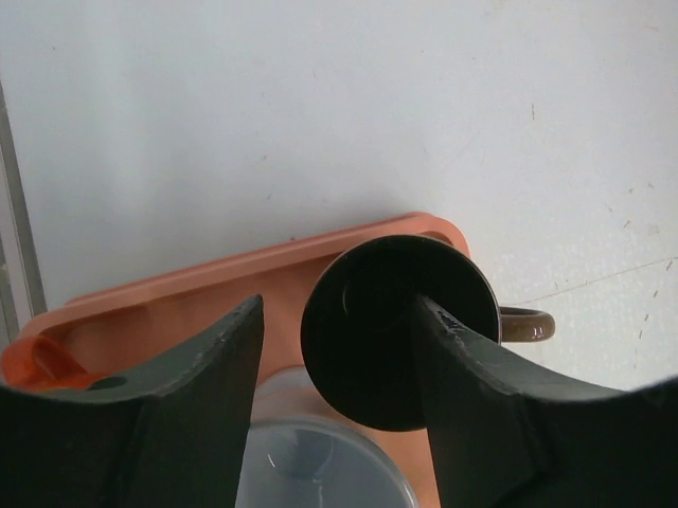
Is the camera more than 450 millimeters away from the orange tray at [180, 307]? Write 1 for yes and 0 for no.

0

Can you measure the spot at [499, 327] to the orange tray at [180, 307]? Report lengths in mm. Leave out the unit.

160

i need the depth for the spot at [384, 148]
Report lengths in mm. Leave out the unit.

239

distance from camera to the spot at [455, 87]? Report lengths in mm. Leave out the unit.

240

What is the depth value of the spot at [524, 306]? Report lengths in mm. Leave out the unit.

247

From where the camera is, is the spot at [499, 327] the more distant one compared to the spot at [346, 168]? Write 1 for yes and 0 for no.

0

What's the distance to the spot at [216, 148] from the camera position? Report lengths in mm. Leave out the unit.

232

